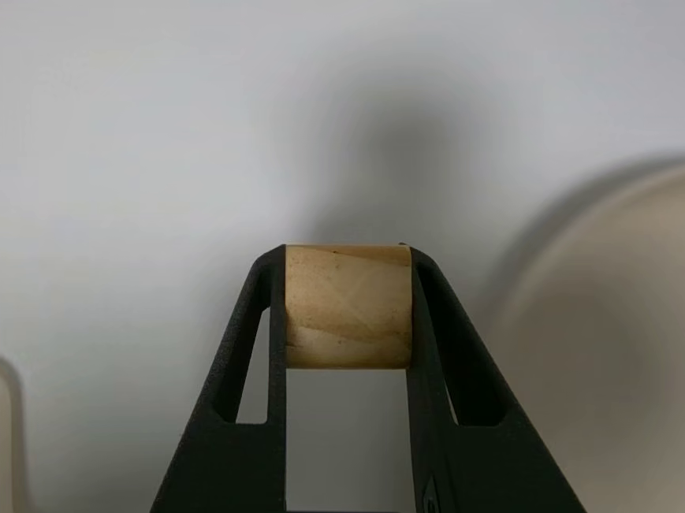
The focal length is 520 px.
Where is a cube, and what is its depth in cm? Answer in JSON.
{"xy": [348, 306], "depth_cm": 11.8}
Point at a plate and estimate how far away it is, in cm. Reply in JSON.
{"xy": [668, 347], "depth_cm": 21.1}
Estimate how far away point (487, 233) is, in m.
0.215
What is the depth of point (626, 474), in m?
0.199
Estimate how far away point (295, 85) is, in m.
0.214
